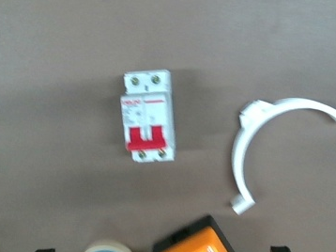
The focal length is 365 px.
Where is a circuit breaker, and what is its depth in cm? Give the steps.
Location: (147, 116)
Opposite edges: (144, 71), (150, 161)
Apparent span = sqrt((150 - 144)^2 + (161 - 71)^2) = 90 px
Physical span: about 7.9 cm
Distance from the camera = focal length * physical span / apparent span = 365 * 7.9 / 90 = 32.0 cm
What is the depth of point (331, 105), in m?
0.349
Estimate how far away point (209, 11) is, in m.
0.336
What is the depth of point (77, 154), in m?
0.366
